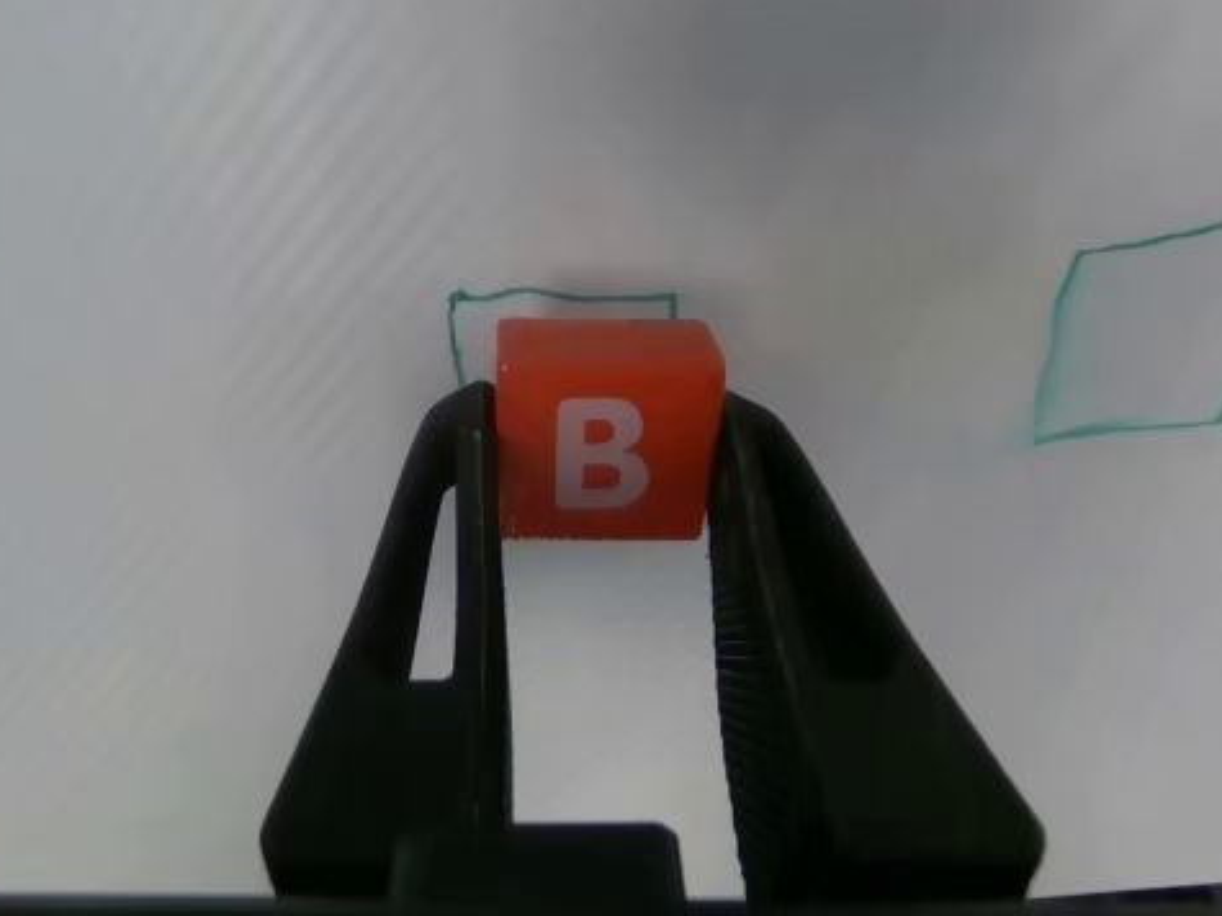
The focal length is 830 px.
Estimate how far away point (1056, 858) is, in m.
0.235
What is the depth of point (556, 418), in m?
0.116
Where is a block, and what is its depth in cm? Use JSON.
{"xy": [605, 384], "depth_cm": 11.3}
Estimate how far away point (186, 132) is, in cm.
13.1
